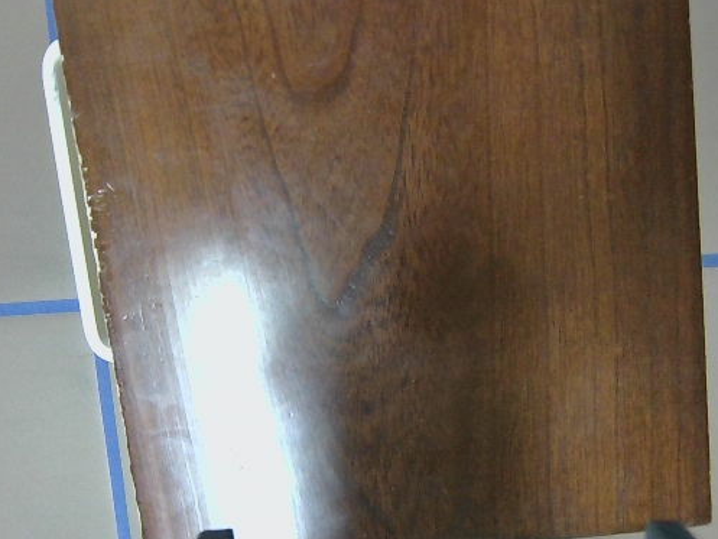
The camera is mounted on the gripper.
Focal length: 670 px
<question>How much more distant from the viewpoint is the spot at pixel <94, 502> than the spot at pixel <399, 138>?</question>
<answer>around 24.9 cm</answer>
<question>Give me the depth of the spot at pixel <36, 468>.</question>
<answer>around 53.5 cm</answer>
<question>Find the distance between the spot at pixel <337, 473> and the camera.</question>
<answer>around 30.1 cm</answer>
<question>distance camera the spot at pixel <127, 168></question>
<answer>around 29.1 cm</answer>
